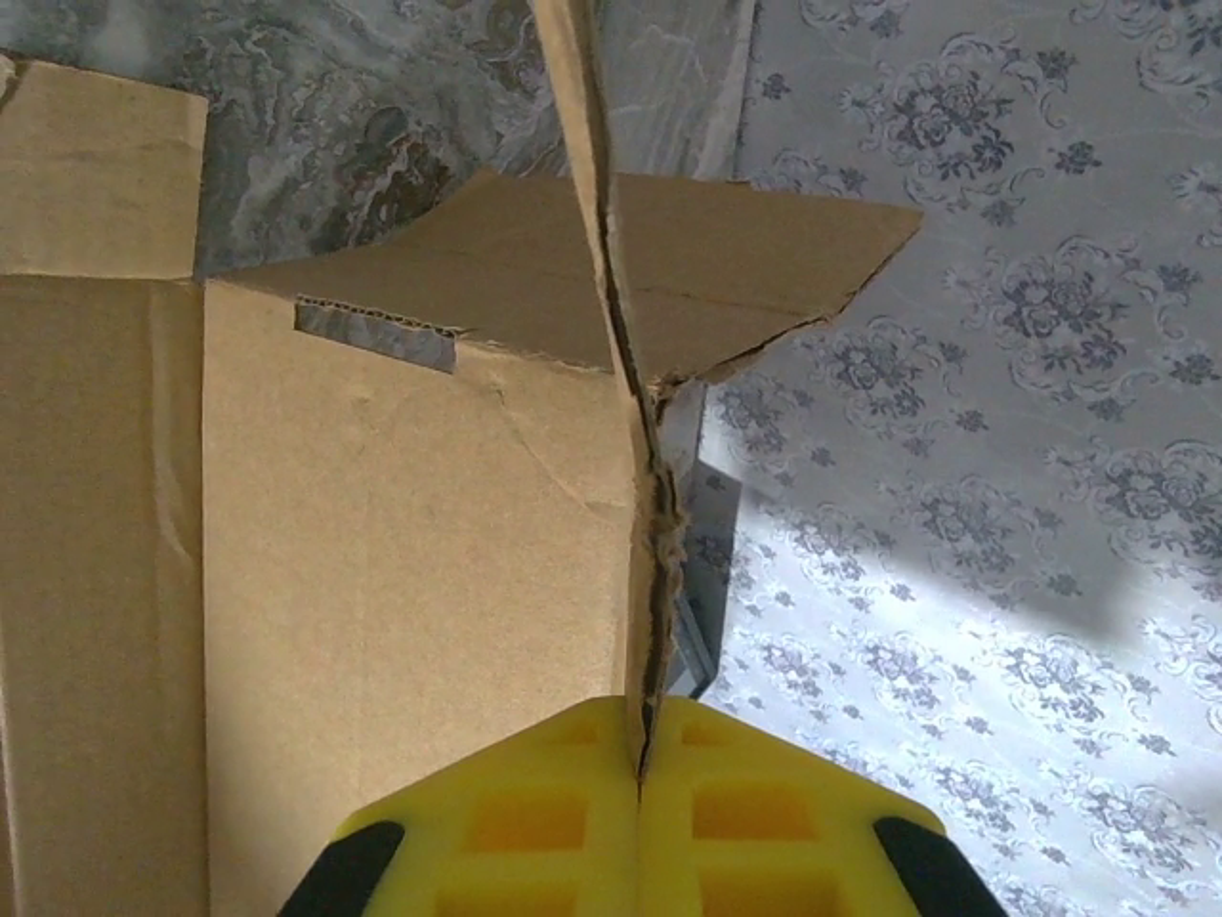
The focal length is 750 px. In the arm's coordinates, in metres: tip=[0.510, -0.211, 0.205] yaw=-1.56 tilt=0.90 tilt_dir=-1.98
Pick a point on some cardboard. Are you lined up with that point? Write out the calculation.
Cardboard: pixel (100, 151)
Going straight down, the gripper lands at: (70, 265)
Gap right in the picture ≈ 0.018 m
Gap up in the picture ≈ 0.022 m
Picture right, in the arm's axes = (cos(yaw), sin(yaw)) = (cos(-1.56), sin(-1.56)) = (0.011, -1.000)
Picture up, in the arm's axes = (-sin(yaw), cos(yaw)) = (1.000, 0.011)
Move = gap right × picture right + gap up × picture up = 0.018 × (0.011, -1.000) + 0.022 × (1.000, 0.011) = (0.022, -0.018) m
Goal = tip + move = (0.510, -0.211) + (0.022, -0.018) = (0.532, -0.229) m
Distance to move = √(0.022² + (-0.018)²) = 0.028 m
Lined up (within 0.02 m)? 0.028 ≥ 0.02, so no
